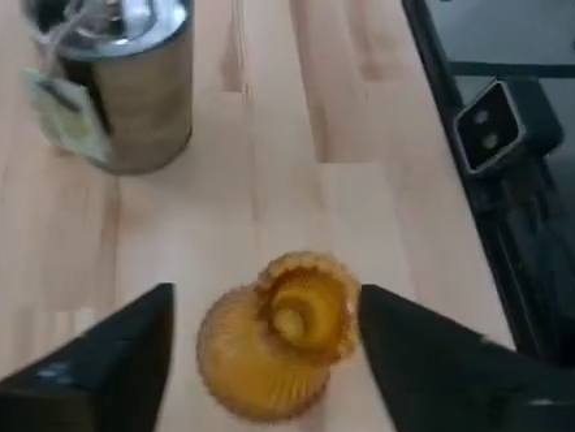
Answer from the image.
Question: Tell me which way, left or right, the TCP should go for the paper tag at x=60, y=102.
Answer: left

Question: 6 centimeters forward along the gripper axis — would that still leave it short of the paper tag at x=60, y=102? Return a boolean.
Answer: True

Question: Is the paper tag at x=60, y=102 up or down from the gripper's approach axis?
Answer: Up

